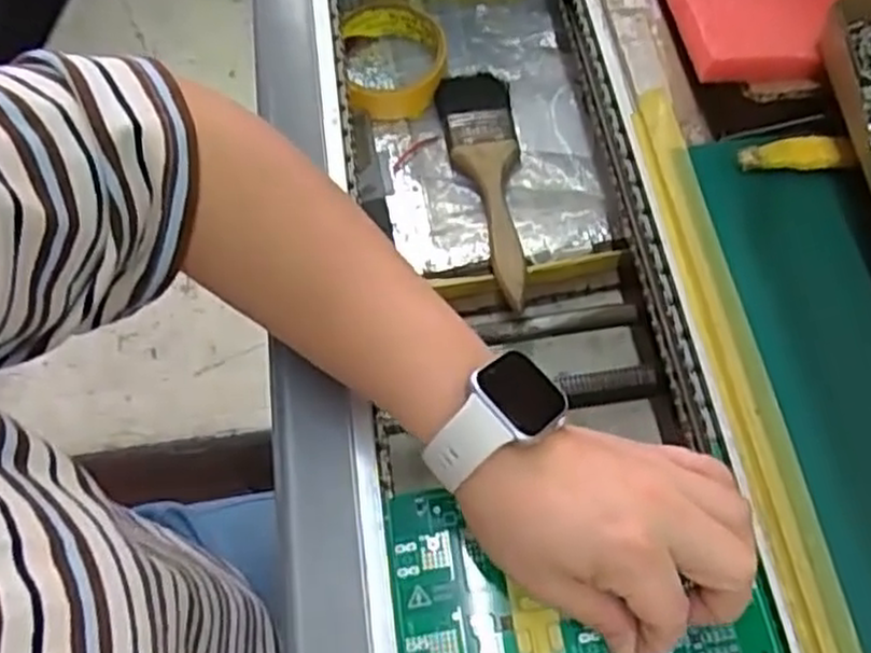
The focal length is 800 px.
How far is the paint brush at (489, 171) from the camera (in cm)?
54.1
